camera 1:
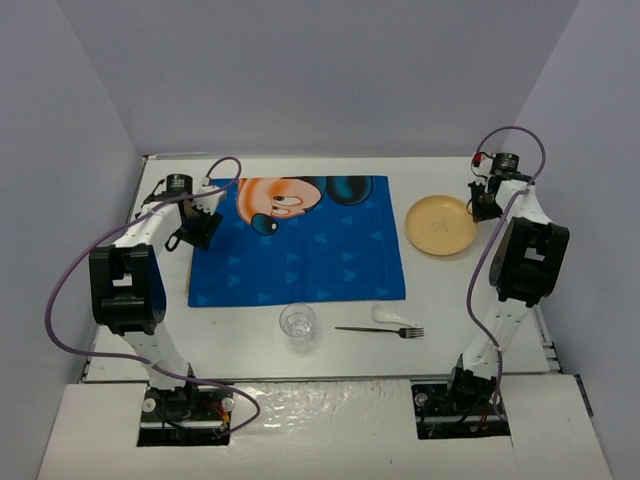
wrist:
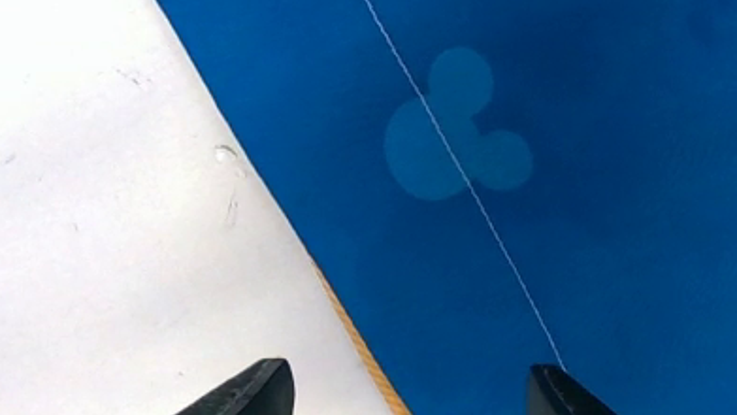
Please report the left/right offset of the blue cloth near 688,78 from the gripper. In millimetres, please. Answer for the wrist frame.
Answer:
60 right
